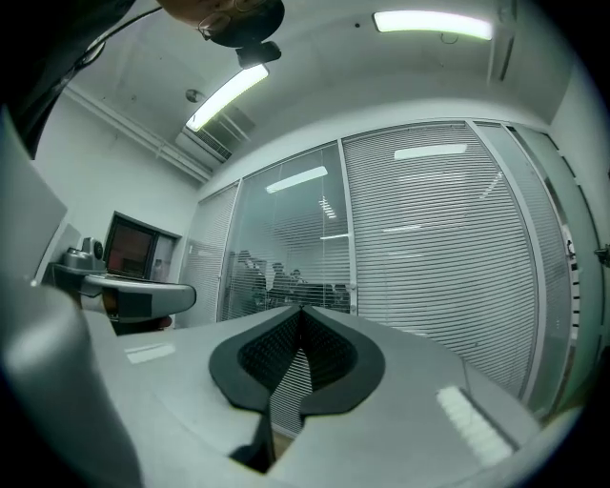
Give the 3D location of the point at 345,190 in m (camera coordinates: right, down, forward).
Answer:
(0.240, -0.306, 0.823)

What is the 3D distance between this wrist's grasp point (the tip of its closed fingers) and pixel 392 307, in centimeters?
64.5

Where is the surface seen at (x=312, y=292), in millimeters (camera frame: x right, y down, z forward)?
(36, 282, 765)

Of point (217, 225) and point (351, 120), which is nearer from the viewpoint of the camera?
point (351, 120)

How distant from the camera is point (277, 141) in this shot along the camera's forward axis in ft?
4.558

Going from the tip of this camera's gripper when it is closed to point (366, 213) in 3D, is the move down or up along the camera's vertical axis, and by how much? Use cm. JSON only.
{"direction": "up", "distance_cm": 20.5}

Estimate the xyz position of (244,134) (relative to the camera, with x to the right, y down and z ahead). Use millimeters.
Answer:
(-825, -1432, 1598)

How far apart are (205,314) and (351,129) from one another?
205.0 cm

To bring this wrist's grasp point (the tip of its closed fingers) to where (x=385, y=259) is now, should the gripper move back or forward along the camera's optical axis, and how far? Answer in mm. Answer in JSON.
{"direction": "forward", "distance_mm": 525}

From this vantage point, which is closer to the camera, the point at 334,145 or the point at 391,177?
the point at 391,177

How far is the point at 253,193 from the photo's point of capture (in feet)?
4.205

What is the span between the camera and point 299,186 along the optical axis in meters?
1.036

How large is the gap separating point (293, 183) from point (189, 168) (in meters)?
2.175

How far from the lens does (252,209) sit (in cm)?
120.9

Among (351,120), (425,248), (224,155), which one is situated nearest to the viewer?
(425,248)

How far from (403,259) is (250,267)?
0.965 metres

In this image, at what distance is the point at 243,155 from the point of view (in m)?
1.679

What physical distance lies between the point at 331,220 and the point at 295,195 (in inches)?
14.14

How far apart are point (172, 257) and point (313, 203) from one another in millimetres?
2567

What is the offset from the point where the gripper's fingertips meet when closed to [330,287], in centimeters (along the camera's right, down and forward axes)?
(13.6, 19.1, 62.1)

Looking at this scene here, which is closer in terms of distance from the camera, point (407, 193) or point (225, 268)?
point (407, 193)

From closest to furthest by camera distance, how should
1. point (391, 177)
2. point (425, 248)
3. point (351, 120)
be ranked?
point (425, 248)
point (391, 177)
point (351, 120)

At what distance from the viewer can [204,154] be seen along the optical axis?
1.949m

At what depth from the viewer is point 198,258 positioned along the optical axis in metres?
1.403

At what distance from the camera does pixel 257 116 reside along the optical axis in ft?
6.354

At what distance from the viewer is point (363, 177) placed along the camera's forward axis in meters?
0.809

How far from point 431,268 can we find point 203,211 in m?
2.375
